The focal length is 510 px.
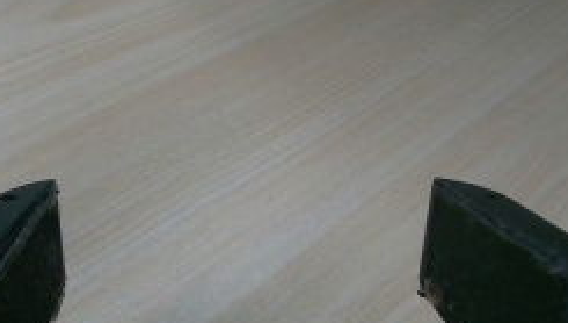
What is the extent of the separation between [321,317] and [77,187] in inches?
3.23

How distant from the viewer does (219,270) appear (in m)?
0.143

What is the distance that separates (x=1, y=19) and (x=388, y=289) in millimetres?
172

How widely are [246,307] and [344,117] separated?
0.279 feet

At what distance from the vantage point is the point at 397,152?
7.41 inches

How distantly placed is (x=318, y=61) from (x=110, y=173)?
9.8 centimetres

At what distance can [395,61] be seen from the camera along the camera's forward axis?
0.721 feet

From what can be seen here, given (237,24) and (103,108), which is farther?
(237,24)

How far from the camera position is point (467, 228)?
0.090 metres

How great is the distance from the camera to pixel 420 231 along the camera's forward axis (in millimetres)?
169

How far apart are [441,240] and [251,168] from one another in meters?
0.083

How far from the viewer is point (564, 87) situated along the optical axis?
0.233m

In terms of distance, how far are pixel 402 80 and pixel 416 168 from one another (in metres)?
0.045

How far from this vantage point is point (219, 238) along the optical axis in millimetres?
150

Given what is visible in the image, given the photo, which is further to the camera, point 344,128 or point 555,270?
point 344,128

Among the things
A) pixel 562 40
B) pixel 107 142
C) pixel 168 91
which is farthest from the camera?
pixel 562 40

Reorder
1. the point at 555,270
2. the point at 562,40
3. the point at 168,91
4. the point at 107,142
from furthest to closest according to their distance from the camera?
the point at 562,40 → the point at 168,91 → the point at 107,142 → the point at 555,270

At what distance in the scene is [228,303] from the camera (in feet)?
0.454

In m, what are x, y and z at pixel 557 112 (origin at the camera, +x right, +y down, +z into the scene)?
(0.108, -0.019, 0.222)

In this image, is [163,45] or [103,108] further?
[163,45]

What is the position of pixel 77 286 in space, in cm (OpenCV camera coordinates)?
(-5.6, 3.4, 13.0)

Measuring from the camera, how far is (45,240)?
0.082 metres

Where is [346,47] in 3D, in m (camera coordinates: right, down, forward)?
(0.025, -0.048, 0.219)
